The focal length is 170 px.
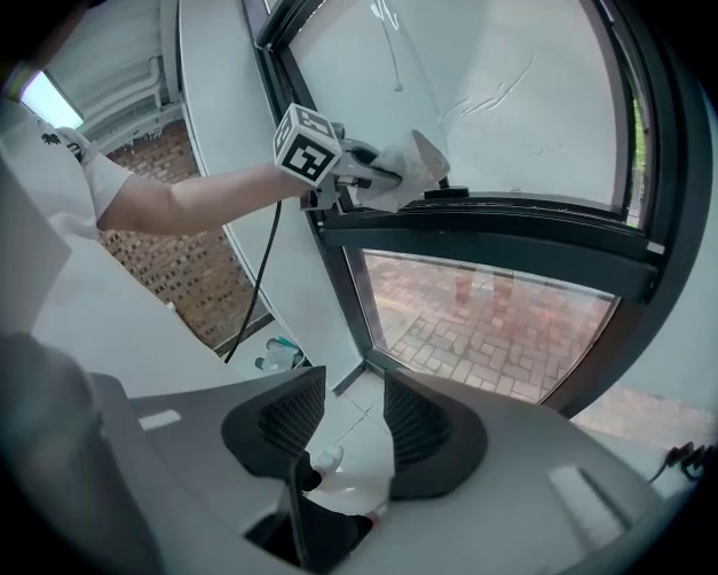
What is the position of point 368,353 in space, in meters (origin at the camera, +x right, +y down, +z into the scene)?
(0.053, 0.377, 0.952)

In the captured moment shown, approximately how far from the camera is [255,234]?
475mm

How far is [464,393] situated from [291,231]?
23.78 inches

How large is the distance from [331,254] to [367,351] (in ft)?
1.942

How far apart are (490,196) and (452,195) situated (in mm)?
78

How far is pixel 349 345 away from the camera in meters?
0.868

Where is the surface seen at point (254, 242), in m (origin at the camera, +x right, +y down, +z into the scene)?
(-0.322, -0.140, 0.479)

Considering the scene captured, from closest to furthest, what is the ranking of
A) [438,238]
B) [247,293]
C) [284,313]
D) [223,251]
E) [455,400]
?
[455,400] → [438,238] → [284,313] → [223,251] → [247,293]

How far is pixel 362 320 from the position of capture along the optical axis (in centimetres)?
86.1

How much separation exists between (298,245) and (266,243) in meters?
0.111

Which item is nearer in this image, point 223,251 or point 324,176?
point 324,176

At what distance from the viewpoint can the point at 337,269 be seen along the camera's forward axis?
68.7 centimetres

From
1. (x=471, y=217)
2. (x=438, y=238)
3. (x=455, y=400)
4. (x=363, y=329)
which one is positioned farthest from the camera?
(x=363, y=329)

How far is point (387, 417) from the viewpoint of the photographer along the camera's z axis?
0.299ft

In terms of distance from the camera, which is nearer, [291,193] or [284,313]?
[291,193]

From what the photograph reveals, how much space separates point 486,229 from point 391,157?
0.187 metres

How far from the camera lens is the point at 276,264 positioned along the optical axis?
0.541m

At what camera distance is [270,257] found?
0.524 meters

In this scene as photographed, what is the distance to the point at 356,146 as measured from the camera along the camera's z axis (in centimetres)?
23.7

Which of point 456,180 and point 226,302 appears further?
point 226,302

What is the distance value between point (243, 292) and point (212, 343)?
59.3 centimetres

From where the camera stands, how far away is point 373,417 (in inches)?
29.83

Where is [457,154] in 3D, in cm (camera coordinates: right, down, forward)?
(20.9, -28.2, 28.4)
